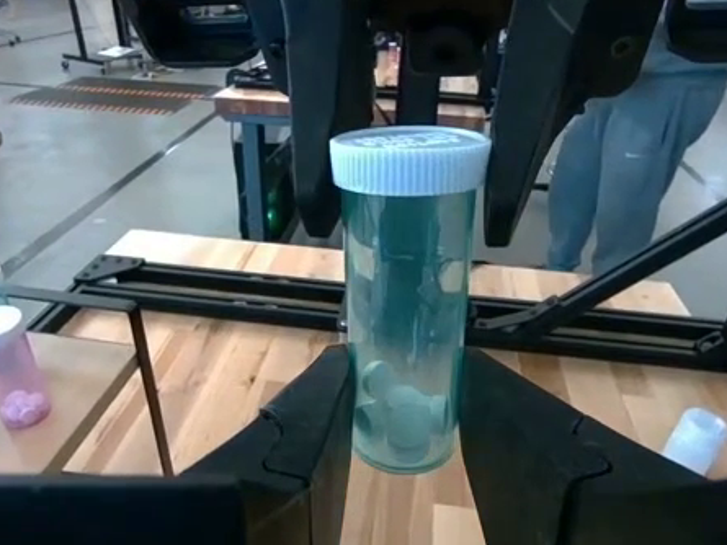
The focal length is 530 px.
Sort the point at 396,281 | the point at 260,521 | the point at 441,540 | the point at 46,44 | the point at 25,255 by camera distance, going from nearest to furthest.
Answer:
the point at 260,521 < the point at 396,281 < the point at 441,540 < the point at 25,255 < the point at 46,44

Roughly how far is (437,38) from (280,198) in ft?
5.847

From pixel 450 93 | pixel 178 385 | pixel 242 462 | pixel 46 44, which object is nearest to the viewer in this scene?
pixel 242 462

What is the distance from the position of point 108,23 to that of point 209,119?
2.350 meters

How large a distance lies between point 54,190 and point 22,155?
67.0cm

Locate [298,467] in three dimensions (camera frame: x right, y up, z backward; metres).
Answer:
(-0.007, -0.022, -0.060)

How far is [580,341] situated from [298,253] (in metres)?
0.380

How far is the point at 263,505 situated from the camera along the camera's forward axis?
0.041 metres

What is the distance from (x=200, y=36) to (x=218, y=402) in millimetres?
389

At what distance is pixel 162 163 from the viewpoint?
3.186 m

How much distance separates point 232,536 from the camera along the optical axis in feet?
0.114

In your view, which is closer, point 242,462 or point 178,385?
point 242,462

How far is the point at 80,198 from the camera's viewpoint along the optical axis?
108.31 inches

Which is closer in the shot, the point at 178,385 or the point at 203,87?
the point at 178,385

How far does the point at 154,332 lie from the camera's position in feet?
1.905

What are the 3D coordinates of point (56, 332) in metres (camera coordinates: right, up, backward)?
(-0.315, -0.061, -0.540)

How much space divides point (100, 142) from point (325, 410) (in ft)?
12.757

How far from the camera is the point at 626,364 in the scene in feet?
1.845

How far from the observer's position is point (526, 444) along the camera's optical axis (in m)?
0.069

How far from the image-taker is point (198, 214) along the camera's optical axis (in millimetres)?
2618

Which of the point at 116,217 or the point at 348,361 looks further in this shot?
the point at 116,217

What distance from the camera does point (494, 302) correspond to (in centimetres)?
61.8

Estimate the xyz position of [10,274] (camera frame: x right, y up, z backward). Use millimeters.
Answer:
(-1422, -11, -2118)
